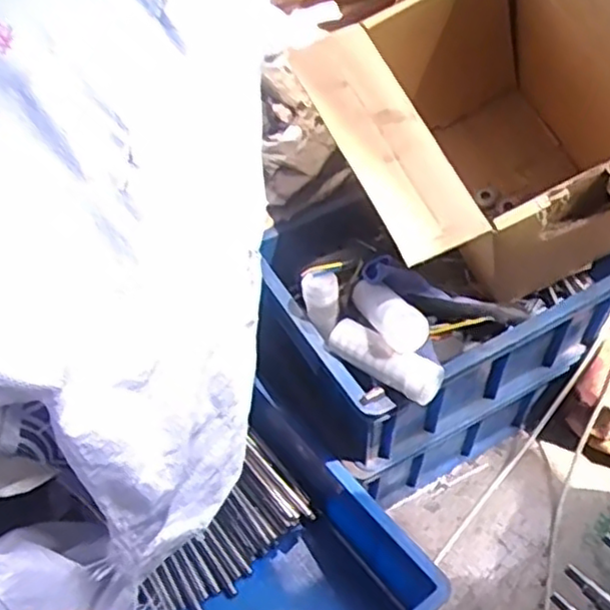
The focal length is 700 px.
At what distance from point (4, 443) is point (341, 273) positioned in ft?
1.35

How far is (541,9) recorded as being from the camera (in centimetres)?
82.6

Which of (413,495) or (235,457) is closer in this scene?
(235,457)

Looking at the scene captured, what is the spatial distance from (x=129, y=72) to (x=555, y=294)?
56.7cm

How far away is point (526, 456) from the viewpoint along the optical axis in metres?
0.98

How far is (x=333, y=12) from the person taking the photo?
1.51m

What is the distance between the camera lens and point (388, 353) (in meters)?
0.73

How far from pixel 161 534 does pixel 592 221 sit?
0.54 metres

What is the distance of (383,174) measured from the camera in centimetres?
71.4

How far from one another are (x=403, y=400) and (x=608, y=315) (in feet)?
1.13

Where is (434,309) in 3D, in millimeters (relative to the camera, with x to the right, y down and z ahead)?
(144, 7, 774)

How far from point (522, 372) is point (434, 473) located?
0.20m

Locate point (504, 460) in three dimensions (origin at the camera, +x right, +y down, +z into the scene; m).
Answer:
(0.288, 0.226, 0.991)

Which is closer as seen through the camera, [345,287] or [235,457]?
[235,457]

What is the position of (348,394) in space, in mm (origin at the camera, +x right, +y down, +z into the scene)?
(47, 97, 739)

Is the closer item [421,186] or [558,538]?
[421,186]

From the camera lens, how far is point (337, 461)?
83.0cm

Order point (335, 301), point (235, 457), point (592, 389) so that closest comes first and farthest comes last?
point (235, 457)
point (335, 301)
point (592, 389)

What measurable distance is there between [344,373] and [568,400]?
39.4 centimetres

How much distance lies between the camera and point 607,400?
916 millimetres

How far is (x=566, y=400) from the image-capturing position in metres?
0.98

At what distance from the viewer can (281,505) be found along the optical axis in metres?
0.89

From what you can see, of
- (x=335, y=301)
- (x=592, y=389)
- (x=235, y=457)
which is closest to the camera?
(x=235, y=457)
